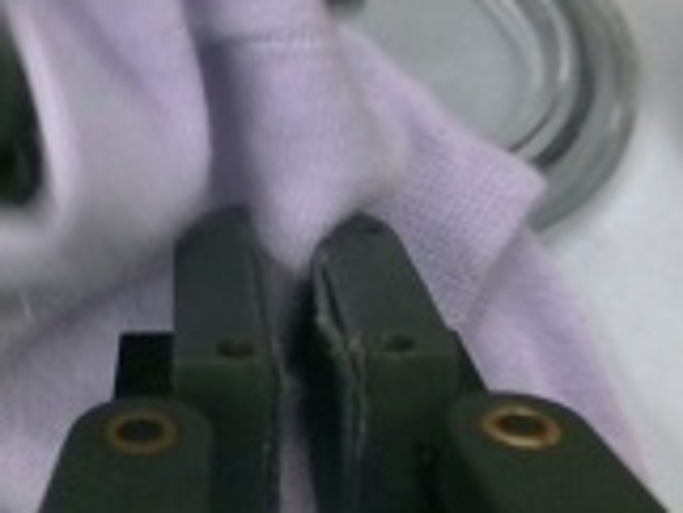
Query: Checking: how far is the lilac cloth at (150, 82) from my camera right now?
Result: ~7.4 cm.
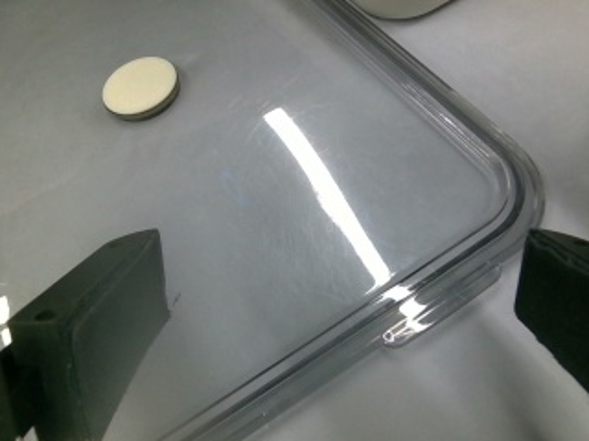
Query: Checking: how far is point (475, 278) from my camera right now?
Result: ~12.0 cm.
